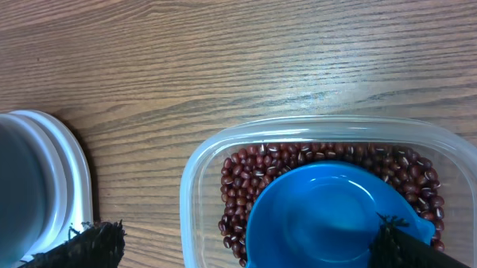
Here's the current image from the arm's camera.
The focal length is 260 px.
Please say if the small blue scoop near (315,222) is on the left or right of the tool.
Answer:
right
Estimate the camera's range to the small blue scoop near (315,222). In m, please. Leave out the unit.
Answer:
0.150
